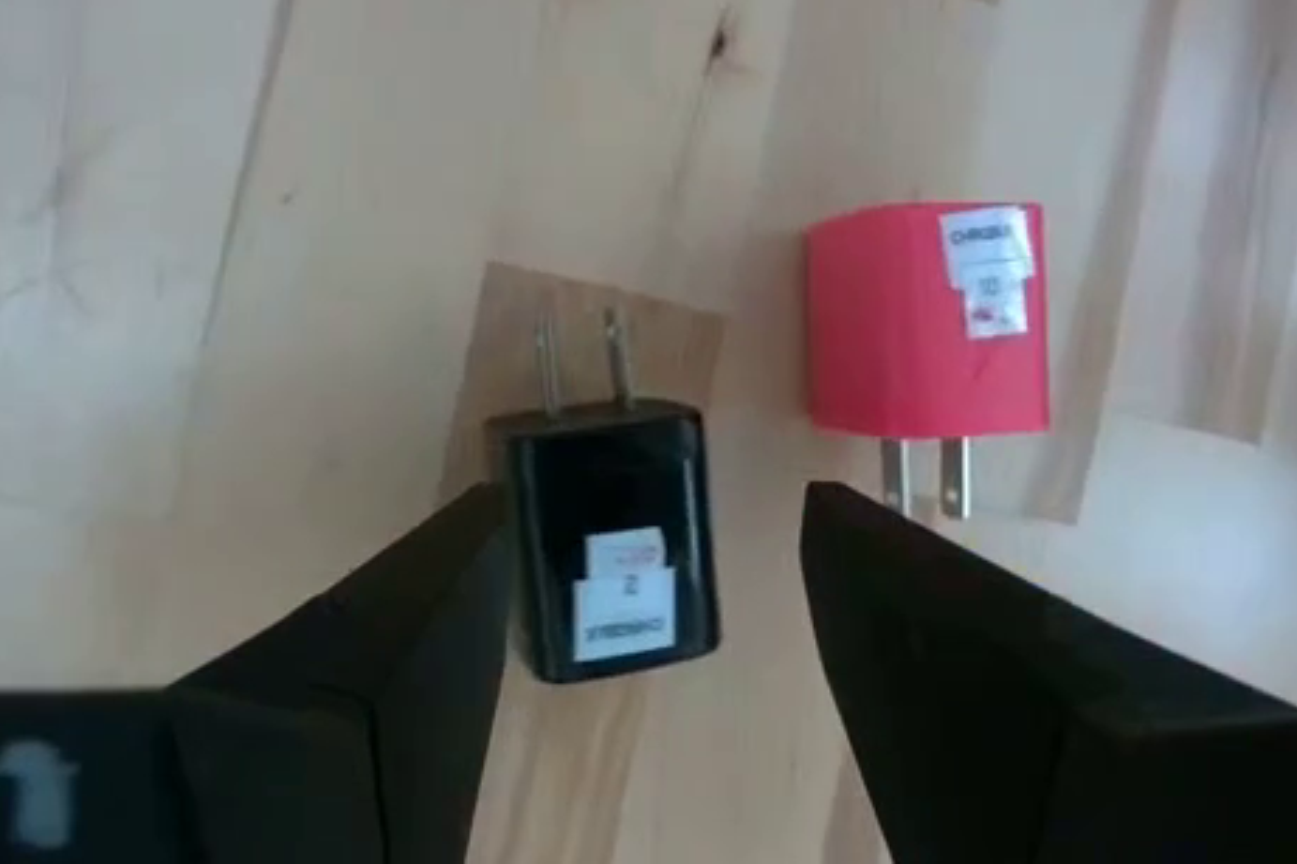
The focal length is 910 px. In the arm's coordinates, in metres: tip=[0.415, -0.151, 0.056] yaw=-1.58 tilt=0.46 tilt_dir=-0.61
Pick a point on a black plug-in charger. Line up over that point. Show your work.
Black plug-in charger: at (606, 541)
Spot straight below the gripper: (602, 498)
Gap right in the picture ≈ 0.001 m
Gap up in the picture ≈ -0.007 m
Picture right, in the arm's axes = (cos(yaw), sin(yaw)) = (cos(-1.58), sin(-1.58)) = (-0.009, -1.000)
Picture up, in the arm's axes = (-sin(yaw), cos(yaw)) = (1.000, -0.009)
Move = gap right · picture right + gap up · picture up = 0.001 · (-0.009, -1.000) + (-0.007) · (1.000, -0.009) = (-0.007, -0.001) m
Goal = tip + move = (0.415, -0.151) + (-0.007, -0.001) = (0.408, -0.152) m
Distance to move = √((-0.007)² + (-0.001)²) = 0.007 m
Already lined up (within 0.02 m)? 0.007 < 0.02, so yes
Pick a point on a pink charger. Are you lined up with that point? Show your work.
Pink charger: at (929, 319)
Spot straight below the gripper: (602, 498)
Gap right in the picture ≈ 0.055 m
Gap up in the picture ≈ 0.028 m
Picture right, in the arm's axes = (cos(yaw), sin(yaw)) = (cos(-1.58), sin(-1.58)) = (-0.009, -1.000)
Picture up, in the arm's axes = (-sin(yaw), cos(yaw)) = (1.000, -0.009)
Move = gap right · picture right + gap up · picture up = 0.055 · (-0.009, -1.000) + 0.028 · (1.000, -0.009) = (0.028, -0.055) m
Goal = tip + move = (0.415, -0.151) + (0.028, -0.055) = (0.443, -0.206) m
Distance to move = √(0.028² + (-0.055)²) = 0.062 m
Lined up (within 0.02 m)? 0.062 ≥ 0.02, so no
